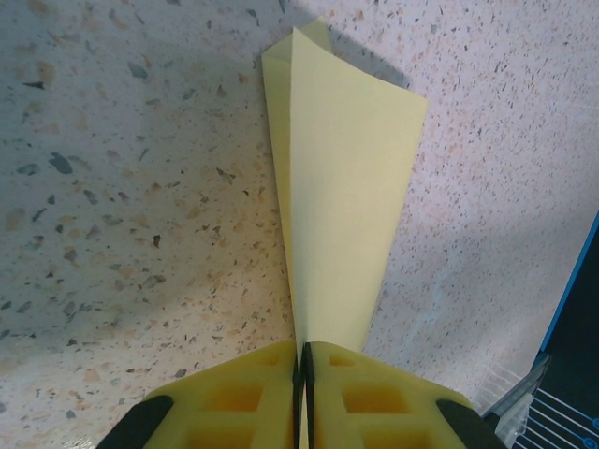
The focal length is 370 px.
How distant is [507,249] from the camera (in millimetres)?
285

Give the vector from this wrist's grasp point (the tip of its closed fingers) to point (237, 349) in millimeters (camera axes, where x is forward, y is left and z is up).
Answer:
(38, 24, -11)

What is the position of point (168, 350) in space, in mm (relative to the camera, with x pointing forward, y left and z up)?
(112, 40, -39)

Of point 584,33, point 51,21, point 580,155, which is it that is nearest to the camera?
point 51,21

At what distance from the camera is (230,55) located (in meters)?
0.094

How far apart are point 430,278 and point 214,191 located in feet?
0.508

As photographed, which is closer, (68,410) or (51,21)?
(51,21)

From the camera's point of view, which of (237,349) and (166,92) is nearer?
(166,92)

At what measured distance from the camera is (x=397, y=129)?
0.470 feet

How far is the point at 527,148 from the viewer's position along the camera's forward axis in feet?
0.796

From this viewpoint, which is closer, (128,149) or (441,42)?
(128,149)

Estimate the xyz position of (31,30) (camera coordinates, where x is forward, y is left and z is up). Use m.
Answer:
(0.068, 0.051, 0.037)

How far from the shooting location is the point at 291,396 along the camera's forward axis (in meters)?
0.063

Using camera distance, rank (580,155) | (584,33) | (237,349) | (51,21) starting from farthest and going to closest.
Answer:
1. (580,155)
2. (584,33)
3. (237,349)
4. (51,21)

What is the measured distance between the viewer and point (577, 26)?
22.9 centimetres

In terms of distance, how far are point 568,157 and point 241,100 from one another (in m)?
0.323

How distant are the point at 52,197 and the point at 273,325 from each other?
0.285ft

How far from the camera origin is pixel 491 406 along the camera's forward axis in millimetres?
440

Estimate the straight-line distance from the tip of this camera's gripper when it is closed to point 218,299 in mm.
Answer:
38

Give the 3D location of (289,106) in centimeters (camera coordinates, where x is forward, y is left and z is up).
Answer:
(10.7, 0.3, 3.5)

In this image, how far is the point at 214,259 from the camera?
0.367ft

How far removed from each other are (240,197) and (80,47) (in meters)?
0.054

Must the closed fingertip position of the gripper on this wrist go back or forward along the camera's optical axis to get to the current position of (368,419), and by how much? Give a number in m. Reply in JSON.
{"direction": "back", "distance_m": 0.037}

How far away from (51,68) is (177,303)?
0.067 m

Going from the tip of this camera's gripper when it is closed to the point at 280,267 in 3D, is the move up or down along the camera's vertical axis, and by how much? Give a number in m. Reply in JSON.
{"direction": "up", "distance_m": 0.018}

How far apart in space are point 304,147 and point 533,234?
286 mm

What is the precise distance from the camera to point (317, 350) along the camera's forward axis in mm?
81
